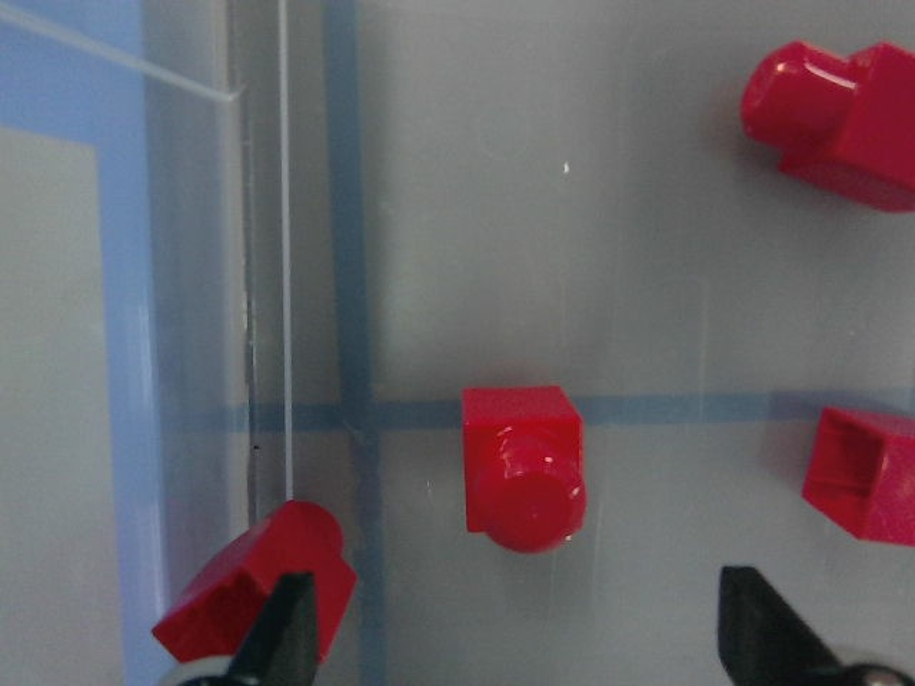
- If the hollow red cube-like block at pixel (x=859, y=482) were pushed farther away from the gripper in the camera view, which side of the gripper would it end up on, right or left?
- right
- If I add a logo on one half, which half keeps it off the knob-topped red block at pixel (x=837, y=113), left or right?
- left
- Mirror this picture across its horizontal midline: is the knob-topped red block at pixel (x=837, y=113) now right or left of centre?
- right
- Rotate this image 180 degrees: would the knob-topped red block at pixel (x=837, y=113) then appear higher than the hollow red cube-like block at pixel (x=859, y=482)?
- no
- Turn the image a quarter turn anticlockwise: which of the knob-topped red block at pixel (x=837, y=113) or the hollow red cube-like block at pixel (x=859, y=482) is then nearer the right-hand edge?
- the hollow red cube-like block
